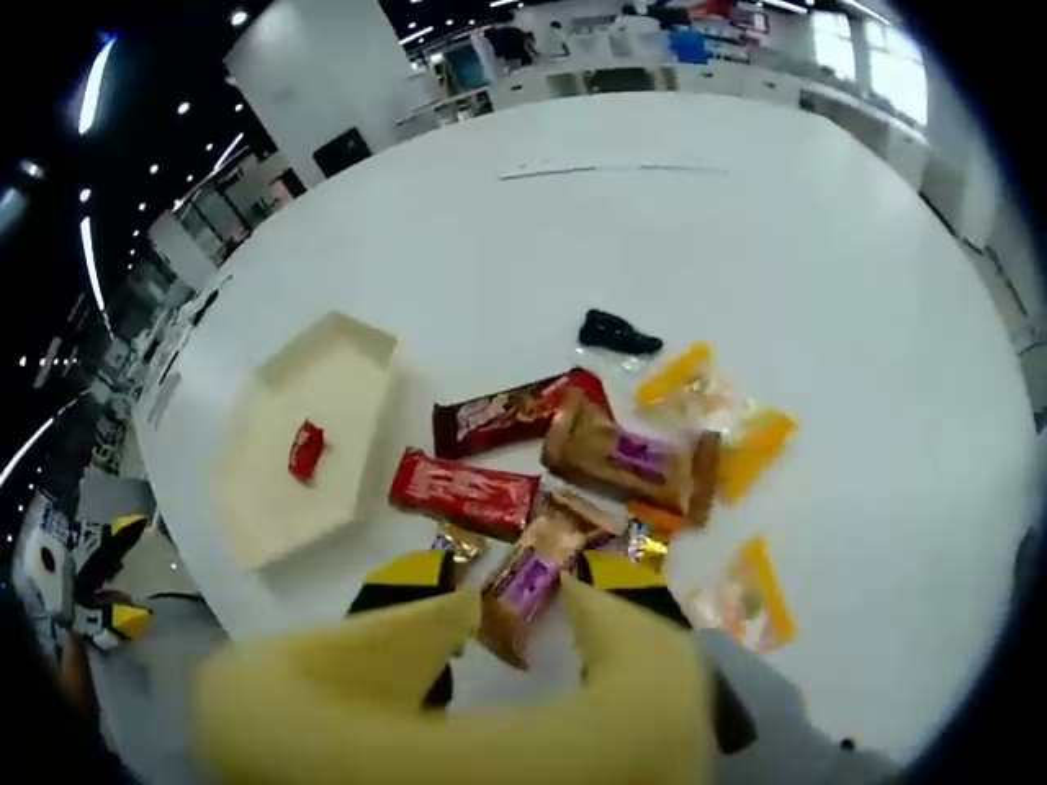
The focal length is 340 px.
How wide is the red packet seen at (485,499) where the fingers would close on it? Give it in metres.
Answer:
0.03 metres wide.
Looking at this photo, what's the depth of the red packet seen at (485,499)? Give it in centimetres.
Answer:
16 centimetres.
